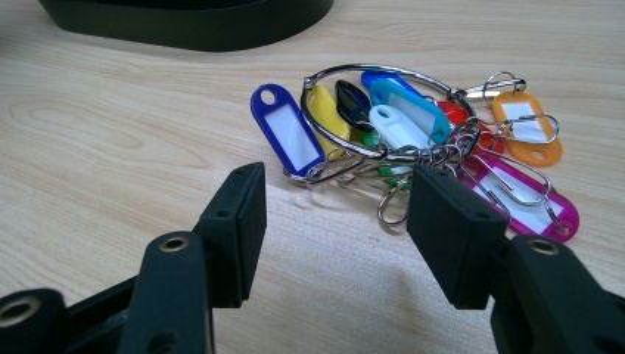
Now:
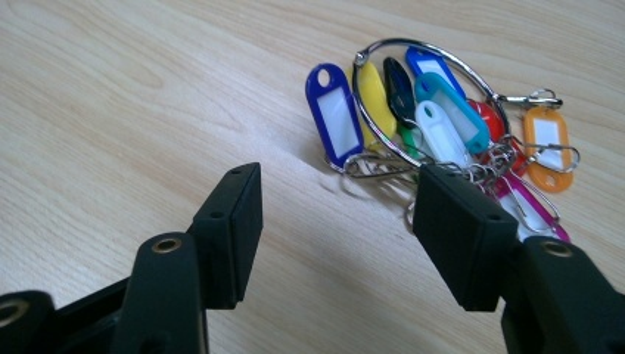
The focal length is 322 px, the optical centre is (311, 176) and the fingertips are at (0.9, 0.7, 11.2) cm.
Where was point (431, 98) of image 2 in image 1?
[386, 103]
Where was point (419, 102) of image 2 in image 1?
[372, 107]
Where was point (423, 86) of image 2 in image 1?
[378, 95]
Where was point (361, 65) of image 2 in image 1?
[311, 88]
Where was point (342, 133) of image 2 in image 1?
[298, 146]
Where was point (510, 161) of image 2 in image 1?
[476, 138]
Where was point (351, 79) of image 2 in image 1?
[300, 99]
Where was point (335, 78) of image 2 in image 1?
[279, 96]
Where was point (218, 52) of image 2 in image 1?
[191, 111]
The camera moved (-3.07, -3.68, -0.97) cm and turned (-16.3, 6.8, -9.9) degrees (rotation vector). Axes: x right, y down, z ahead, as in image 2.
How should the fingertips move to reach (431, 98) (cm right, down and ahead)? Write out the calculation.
Same point in image 1: (386, 103)
Lens distortion: small
Corrected for the turn = (386, 103) rotated by (16.3, -6.8, 9.9) degrees = (373, 13)
Disparity in y = 13 − 98 = -85 px
Pixels from centre = 13 − 176 = -163 px
Depth = (focal length × move down − pixels from centre × move ahead) ÷ disparity = (322 × (-3.68) − (-163) × (-0.97)) ÷ (-85) = (-1184.96 − 158.11) ÷ (-85) = -1343.07 ÷ (-85) = 15.8 cm
Right of the camera = (x − centre x) × depth ÷ focal length = (431 − 311) × 15.8 ÷ 322 = 5.9 cm
Down from the camera = (y − centre y) × depth ÷ focal length = (98 − 176) × 15.8 ÷ 322 = -3.8 cm
From the fingertips = (right, down, depth) − fingertips = (5.9, -3.8, 15.8) − (0.9, 0.7, 11.2) = (5.0, -4.5, 4.6) cm
Between the fingers? no
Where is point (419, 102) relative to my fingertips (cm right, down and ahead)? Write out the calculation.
Same point in image 1: (372, 107)
Lens distortion: small
Corrected for the turn = (372, 107) rotated by (16.3, -6.8, 9.9) degrees = (358, 15)
Disparity in y = 15 − 102 = -87 px
Pixels from centre = 15 − 176 = -161 px
Depth = (focal length × move down − pixels from centre × move ahead) ÷ disparity = (322 × (-3.68) − (-161) × (-0.97)) ÷ (-87) = (-1184.96 − 156.17) ÷ (-87) = -1341.13 ÷ (-87) = 15.4 cm
Right of the camera = (x − centre x) × depth ÷ focal length = (419 − 311) × 15.4 ÷ 322 = 5.2 cm
Down from the camera = (y − centre y) × depth ÷ focal length = (102 − 176) × 15.4 ÷ 322 = -3.5 cm
From the fingertips = (right, down, depth) − fingertips = (5.2, -3.5, 15.4) − (0.9, 0.7, 11.2) = (4.3, -4.2, 4.2) cm
Between the fingers? no
